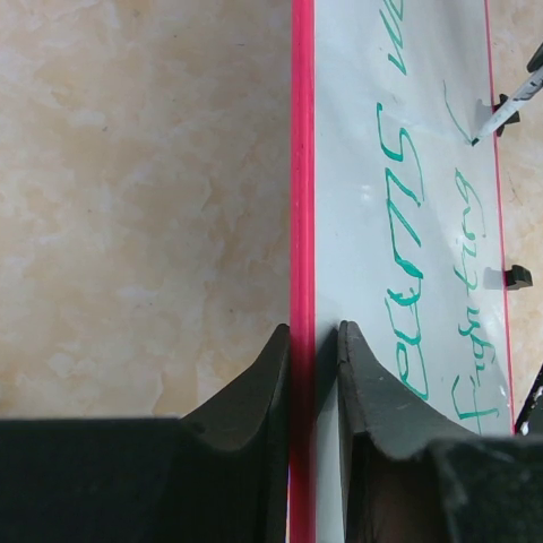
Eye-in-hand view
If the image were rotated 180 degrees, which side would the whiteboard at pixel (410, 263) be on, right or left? left
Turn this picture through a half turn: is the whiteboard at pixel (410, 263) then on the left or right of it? left
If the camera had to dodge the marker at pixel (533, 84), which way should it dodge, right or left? left
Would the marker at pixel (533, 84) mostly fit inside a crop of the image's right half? yes
